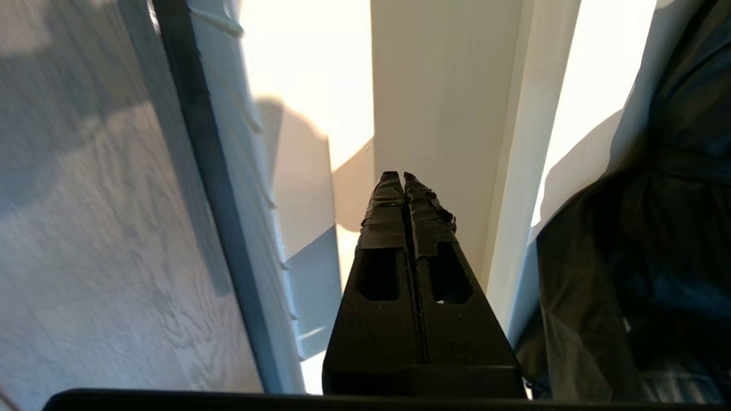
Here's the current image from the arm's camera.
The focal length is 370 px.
(1) what's the real distance the spot at pixel (63, 278) to the umbrella fabric at (657, 228)
Solution: 614 millimetres
(2) In terms of distance to the camera, which is greater: the spot at pixel (634, 132) or the spot at pixel (91, 131)?
Solution: the spot at pixel (91, 131)
(3) how far away is the umbrella fabric at (657, 228) from the camera in this shot
Solution: 134 millimetres
(4) How far away does the spot at pixel (143, 182) sit from the point where this was shot?
Solution: 466 millimetres
(5) What depth would a depth sensor at the camera report for the spot at pixel (63, 278)?
Solution: 474 millimetres
(6) Give me the depth of the spot at pixel (120, 220).
Solution: 474 millimetres
